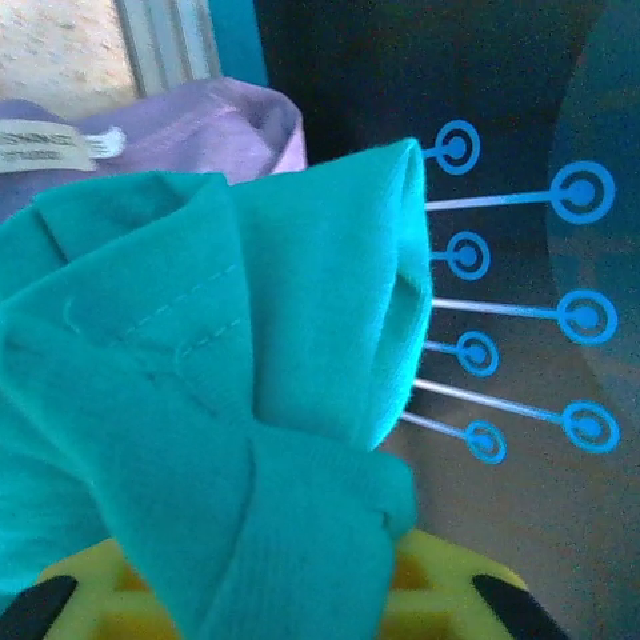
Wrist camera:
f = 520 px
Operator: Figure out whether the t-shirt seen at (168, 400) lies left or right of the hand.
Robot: left
